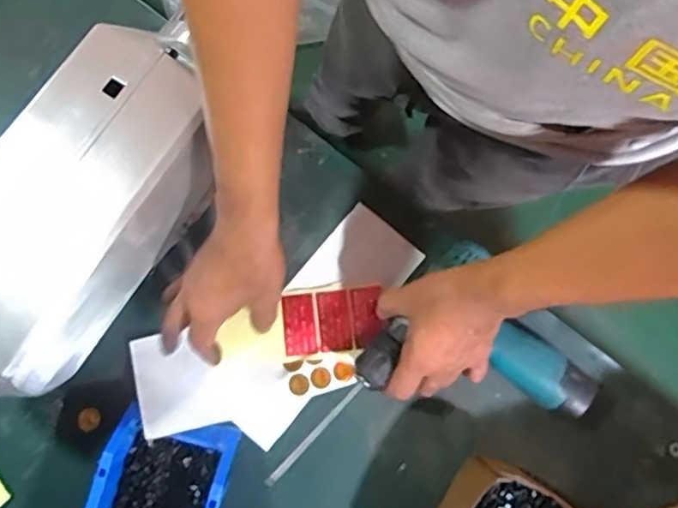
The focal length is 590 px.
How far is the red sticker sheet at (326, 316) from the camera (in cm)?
63.7
